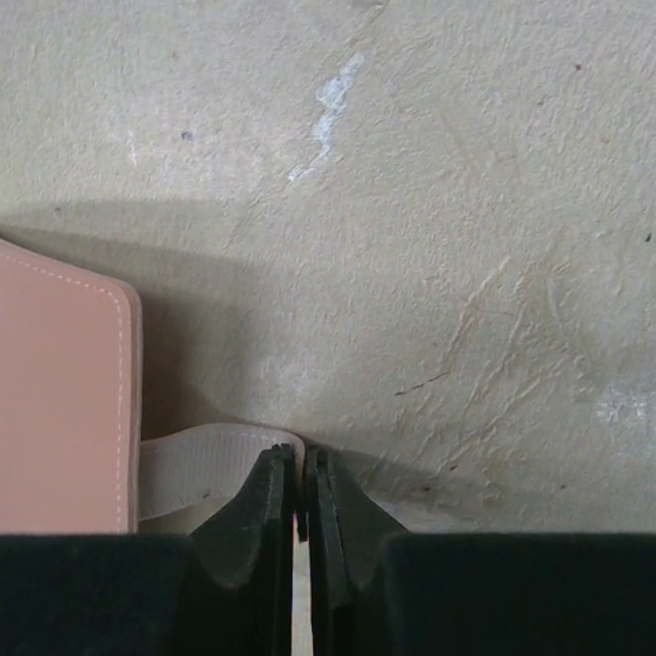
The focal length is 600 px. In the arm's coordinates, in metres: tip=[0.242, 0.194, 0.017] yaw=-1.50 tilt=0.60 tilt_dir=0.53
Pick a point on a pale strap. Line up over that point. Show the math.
Pale strap: pixel (197, 461)
Where the gripper would land: (310, 433)
Error right in the picture: about -0.031 m
Error up in the picture: about -0.011 m
Picture right, in the arm's axes = (cos(yaw), sin(yaw)) = (cos(-1.50), sin(-1.50)) = (0.071, -0.997)
Picture up, in the arm's axes = (-sin(yaw), cos(yaw)) = (0.997, 0.071)
Move = error right * picture right + error up * picture up = -0.031 * (0.071, -0.997) + (-0.011) * (0.997, 0.071) = (-0.013, 0.030) m
New position = tip + move = (0.242, 0.194) + (-0.013, 0.030) = (0.229, 0.224) m
Distance to move = sqrt((-0.013)^2 + 0.030^2) = 0.033 m
Lined up already (within 0.02 m)? 0.033 >= 0.02, so no
